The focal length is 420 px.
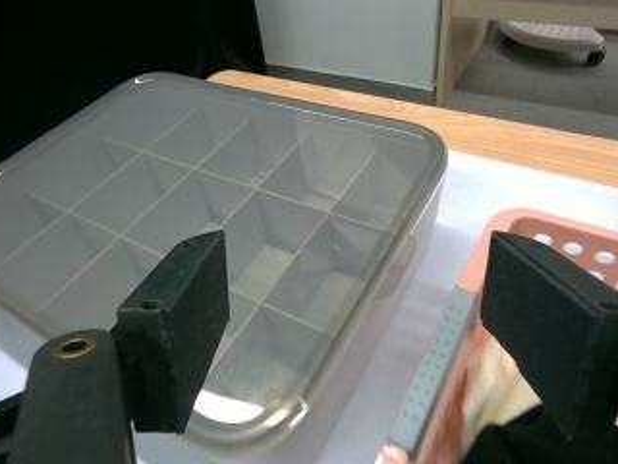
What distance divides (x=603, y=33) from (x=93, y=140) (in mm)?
2032

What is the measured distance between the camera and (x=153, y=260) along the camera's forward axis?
278 mm

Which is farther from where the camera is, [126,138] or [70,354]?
[126,138]

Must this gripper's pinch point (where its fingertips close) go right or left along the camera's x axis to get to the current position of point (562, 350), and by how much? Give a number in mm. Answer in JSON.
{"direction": "right", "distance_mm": 33}

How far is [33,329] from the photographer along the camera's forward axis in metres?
0.23

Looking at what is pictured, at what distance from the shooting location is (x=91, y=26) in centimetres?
108.0

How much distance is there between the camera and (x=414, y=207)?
245mm

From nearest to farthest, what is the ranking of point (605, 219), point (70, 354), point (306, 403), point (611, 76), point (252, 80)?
point (70, 354) → point (306, 403) → point (605, 219) → point (252, 80) → point (611, 76)

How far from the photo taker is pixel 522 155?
40.4 cm

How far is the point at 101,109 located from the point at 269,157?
170mm

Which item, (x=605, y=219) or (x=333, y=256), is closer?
(x=333, y=256)

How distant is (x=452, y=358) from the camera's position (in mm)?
179

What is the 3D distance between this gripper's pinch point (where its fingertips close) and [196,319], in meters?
0.05

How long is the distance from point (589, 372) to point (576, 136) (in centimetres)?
42.9

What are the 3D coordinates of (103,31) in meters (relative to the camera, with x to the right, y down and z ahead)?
(-0.542, -0.527, 1.112)

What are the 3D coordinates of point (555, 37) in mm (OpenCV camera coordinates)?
(896, -706, 1496)

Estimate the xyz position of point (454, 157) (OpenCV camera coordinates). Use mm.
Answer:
(136, -69, 387)

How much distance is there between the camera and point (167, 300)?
0.229ft

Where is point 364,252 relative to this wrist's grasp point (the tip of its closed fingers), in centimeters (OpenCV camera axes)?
(2.0, 0.3, 13.1)

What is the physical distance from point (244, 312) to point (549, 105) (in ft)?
4.97

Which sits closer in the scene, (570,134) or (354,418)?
(354,418)

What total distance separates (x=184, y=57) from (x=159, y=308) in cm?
147.4

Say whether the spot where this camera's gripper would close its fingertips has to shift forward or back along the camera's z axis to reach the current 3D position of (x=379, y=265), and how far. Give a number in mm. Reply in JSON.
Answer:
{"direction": "forward", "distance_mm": 110}

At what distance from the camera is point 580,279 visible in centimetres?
7.5

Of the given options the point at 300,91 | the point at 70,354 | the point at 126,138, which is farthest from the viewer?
the point at 300,91

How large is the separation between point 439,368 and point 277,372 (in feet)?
0.25

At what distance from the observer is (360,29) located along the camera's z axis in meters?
1.43
